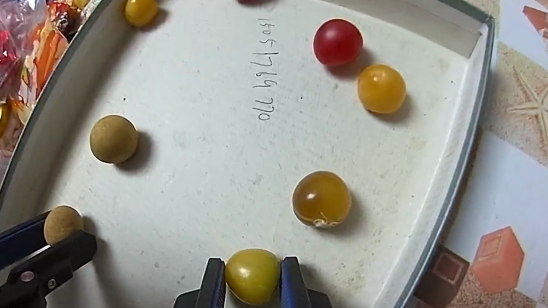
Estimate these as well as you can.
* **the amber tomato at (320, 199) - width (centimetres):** 2.3
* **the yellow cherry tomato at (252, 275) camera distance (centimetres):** 11.1
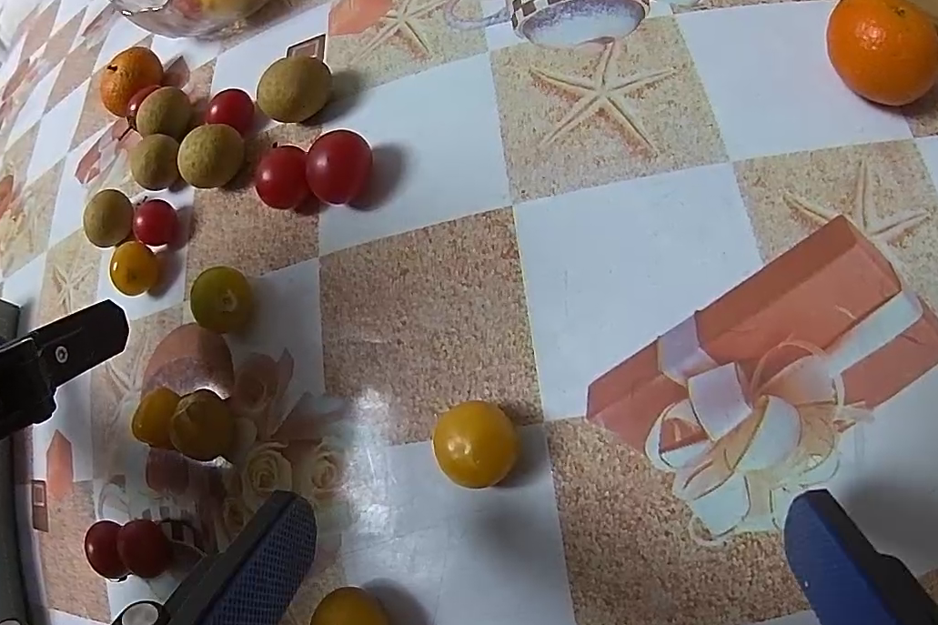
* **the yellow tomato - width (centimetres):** 2.2
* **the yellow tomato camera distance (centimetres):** 13.2
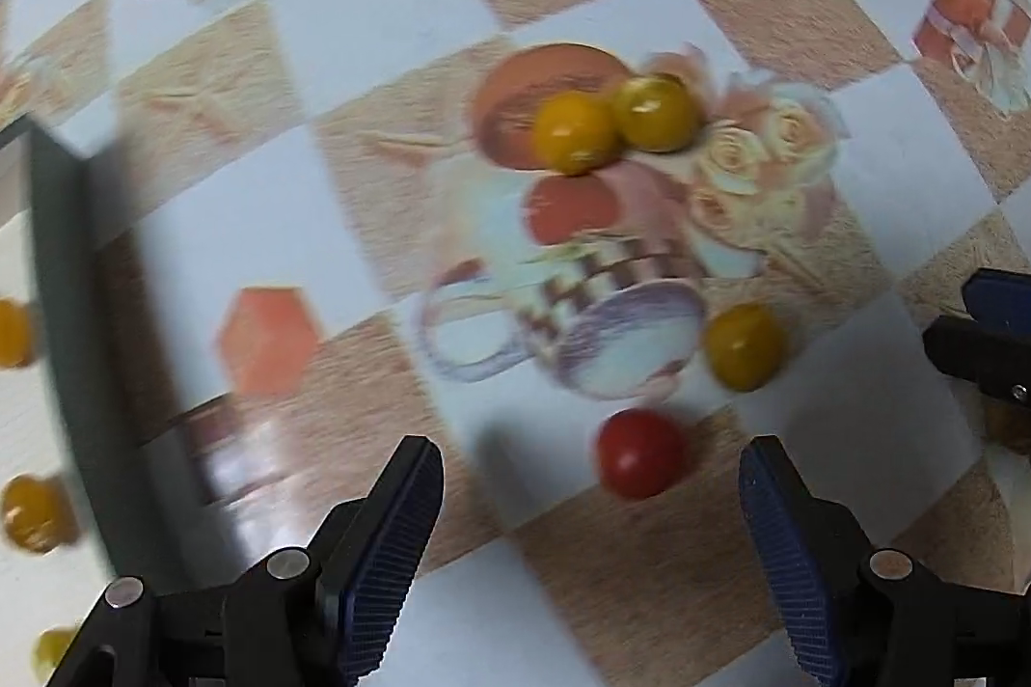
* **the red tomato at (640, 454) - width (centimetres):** 2.2
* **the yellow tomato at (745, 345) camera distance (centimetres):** 13.6
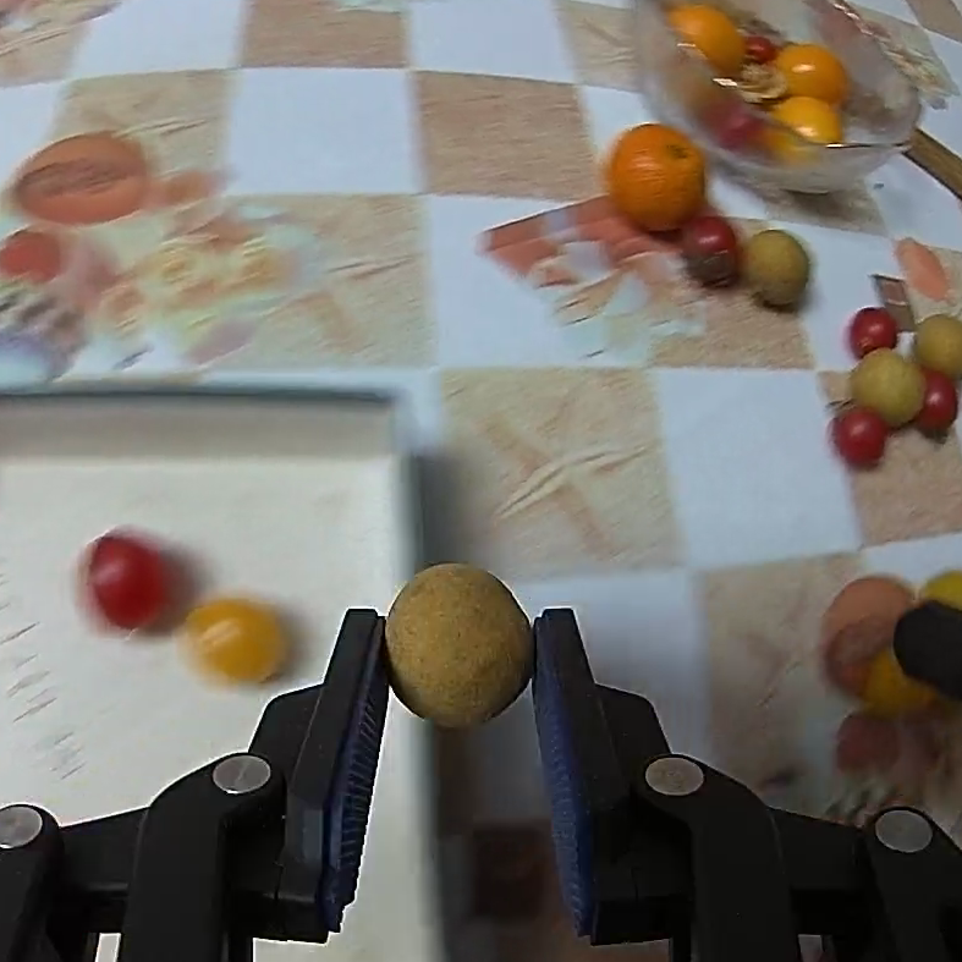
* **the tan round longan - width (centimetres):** 2.2
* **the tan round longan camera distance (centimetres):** 10.7
